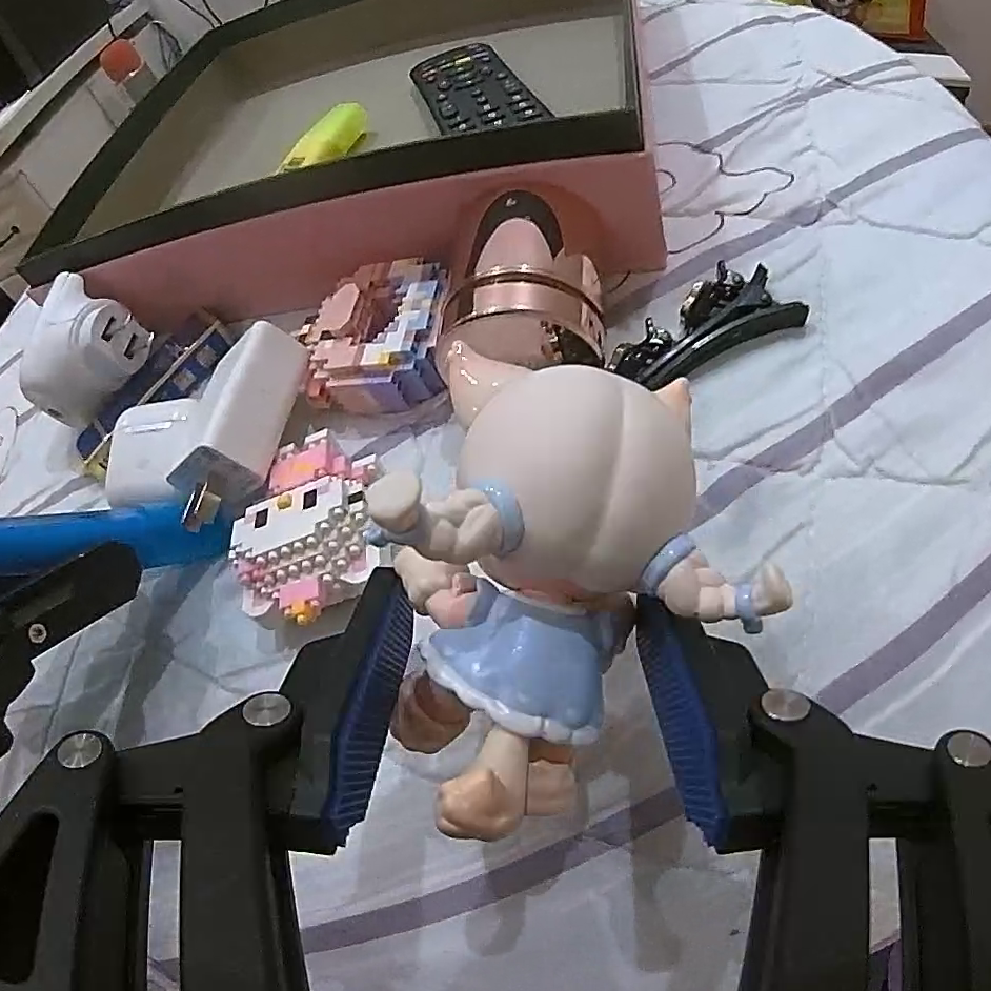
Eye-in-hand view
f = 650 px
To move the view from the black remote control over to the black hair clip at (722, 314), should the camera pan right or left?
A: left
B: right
B: right
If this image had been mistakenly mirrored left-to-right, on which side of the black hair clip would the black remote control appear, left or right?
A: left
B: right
B: right
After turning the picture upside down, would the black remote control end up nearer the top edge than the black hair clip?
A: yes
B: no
B: no
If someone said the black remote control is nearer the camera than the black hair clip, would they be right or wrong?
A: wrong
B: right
A: wrong
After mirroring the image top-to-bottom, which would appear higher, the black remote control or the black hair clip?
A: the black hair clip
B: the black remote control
A: the black hair clip
